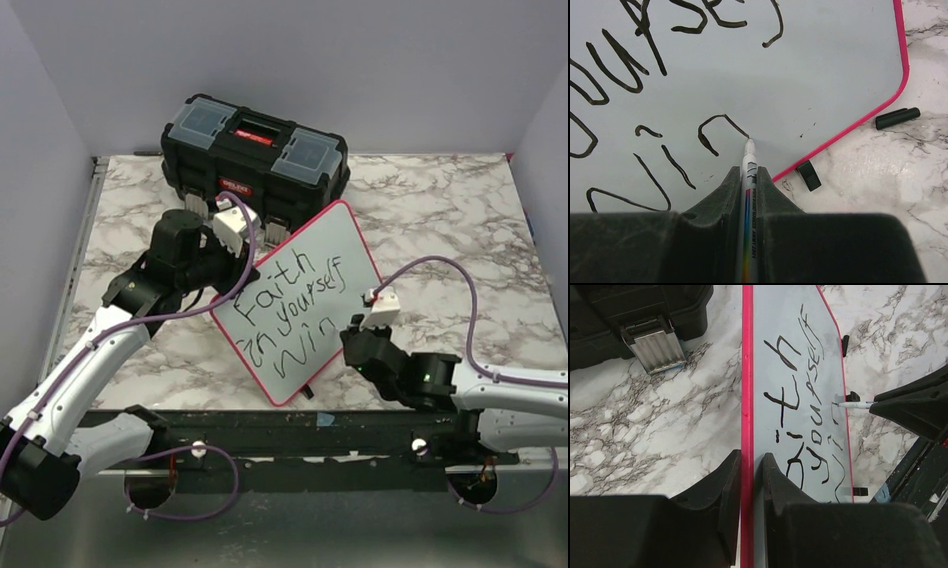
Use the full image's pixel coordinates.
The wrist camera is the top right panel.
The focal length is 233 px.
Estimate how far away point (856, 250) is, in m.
0.031
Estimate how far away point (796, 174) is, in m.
0.239
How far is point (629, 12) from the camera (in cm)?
12.7
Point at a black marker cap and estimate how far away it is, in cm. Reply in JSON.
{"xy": [898, 118], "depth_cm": 22.4}
